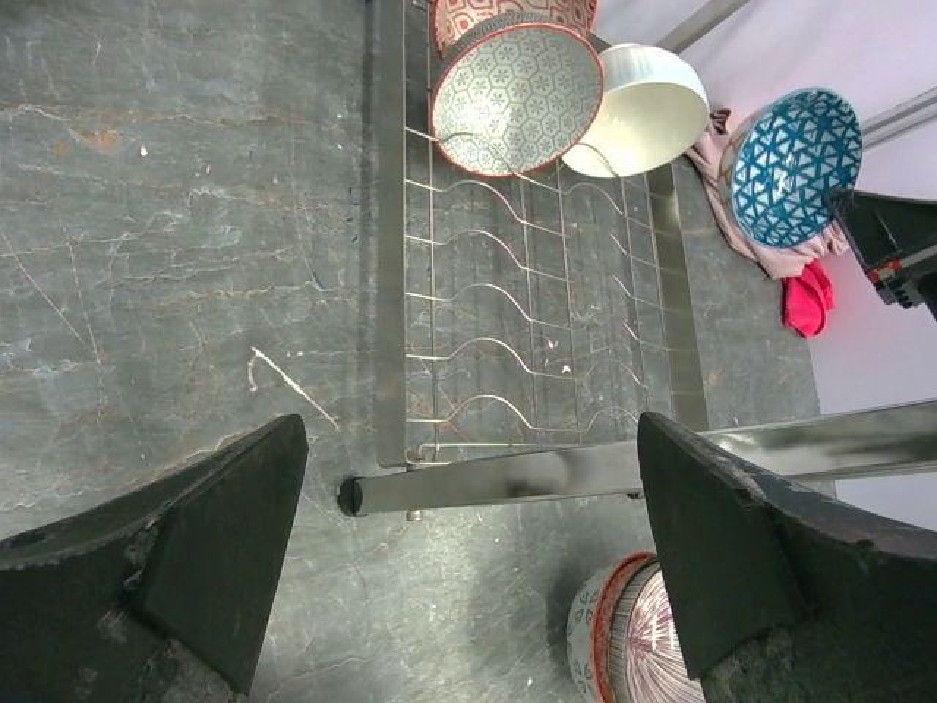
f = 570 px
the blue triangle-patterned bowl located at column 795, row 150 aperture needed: 8.6 centimeters.
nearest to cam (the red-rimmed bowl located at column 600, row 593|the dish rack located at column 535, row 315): The red-rimmed bowl.
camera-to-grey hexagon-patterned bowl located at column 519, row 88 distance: 41.3 centimeters.
